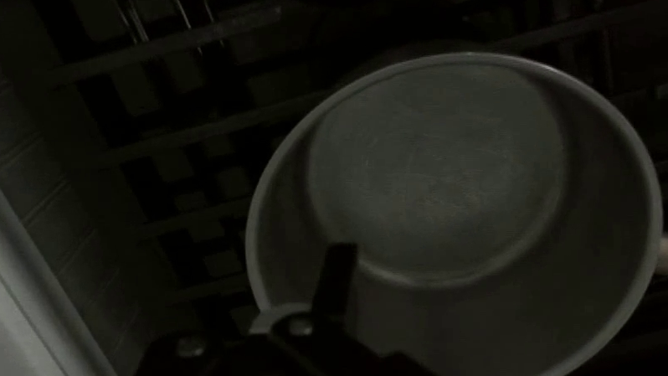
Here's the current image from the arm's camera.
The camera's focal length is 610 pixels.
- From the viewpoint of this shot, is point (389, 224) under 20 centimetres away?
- no
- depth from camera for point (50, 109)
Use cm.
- Its depth is about 35.8 centimetres.
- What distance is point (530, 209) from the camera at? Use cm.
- It's about 35.6 centimetres away.
